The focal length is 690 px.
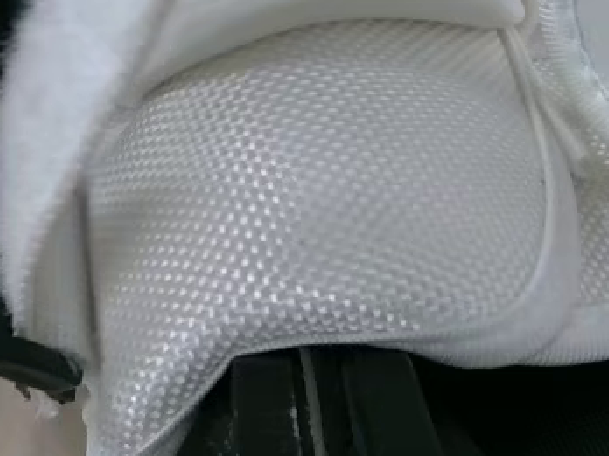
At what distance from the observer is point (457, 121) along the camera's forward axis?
0.082m

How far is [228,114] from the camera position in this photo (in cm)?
7.8

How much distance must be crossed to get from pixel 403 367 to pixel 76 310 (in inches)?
1.43

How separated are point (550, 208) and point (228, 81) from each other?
1.63 inches

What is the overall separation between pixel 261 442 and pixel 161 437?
0.060 ft

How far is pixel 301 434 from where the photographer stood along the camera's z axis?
61mm

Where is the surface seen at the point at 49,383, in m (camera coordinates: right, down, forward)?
(-0.029, 0.018, 0.076)

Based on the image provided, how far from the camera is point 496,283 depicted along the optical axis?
0.258ft

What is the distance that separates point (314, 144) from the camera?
76 mm

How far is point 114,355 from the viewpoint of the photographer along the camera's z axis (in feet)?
0.249

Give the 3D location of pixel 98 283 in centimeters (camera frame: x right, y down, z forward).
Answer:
(-2.3, 0.6, 7.7)

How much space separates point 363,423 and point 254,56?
4.2 cm

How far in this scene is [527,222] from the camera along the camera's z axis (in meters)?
0.084

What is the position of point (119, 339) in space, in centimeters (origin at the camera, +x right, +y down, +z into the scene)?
(-2.1, 1.3, 7.5)

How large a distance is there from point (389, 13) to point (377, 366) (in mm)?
45

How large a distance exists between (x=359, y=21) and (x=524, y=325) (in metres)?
0.041

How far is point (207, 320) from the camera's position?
0.232 ft

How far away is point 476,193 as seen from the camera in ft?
0.266
